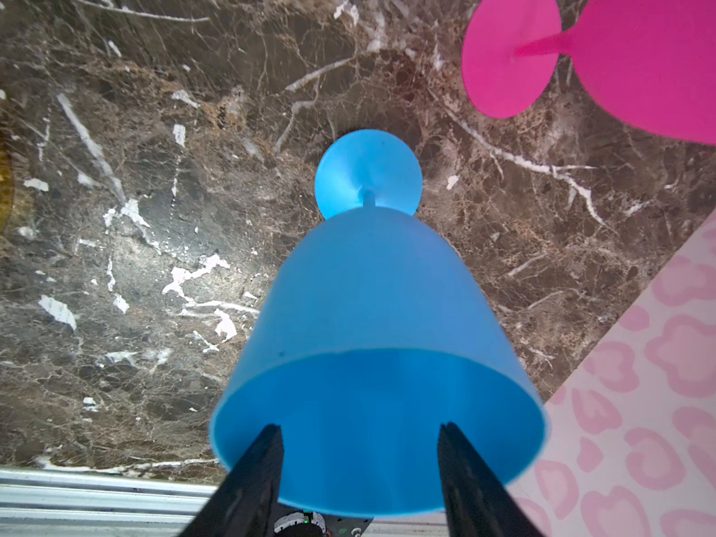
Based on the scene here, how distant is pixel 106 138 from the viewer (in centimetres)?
17.5

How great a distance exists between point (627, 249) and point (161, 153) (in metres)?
0.42

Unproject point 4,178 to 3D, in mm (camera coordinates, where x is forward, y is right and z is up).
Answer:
(171, -200, 48)

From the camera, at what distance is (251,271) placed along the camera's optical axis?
228 mm

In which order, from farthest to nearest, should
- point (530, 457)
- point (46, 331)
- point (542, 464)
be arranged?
point (542, 464)
point (46, 331)
point (530, 457)

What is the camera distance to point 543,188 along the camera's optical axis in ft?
0.84

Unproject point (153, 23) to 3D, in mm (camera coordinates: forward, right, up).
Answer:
(160, -108, 121)

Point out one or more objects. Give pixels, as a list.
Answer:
- blue wine glass [368, 326]

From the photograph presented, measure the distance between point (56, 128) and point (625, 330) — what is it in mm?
610

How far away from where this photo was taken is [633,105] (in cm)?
11.7

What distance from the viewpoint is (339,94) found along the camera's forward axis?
0.634ft

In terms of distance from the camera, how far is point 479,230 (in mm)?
259

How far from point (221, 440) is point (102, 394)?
236 millimetres

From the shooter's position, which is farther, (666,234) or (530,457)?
(666,234)

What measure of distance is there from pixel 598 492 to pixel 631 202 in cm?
34.9

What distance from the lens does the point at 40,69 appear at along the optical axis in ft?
0.52

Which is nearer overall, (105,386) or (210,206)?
(210,206)

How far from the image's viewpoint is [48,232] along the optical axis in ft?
0.61
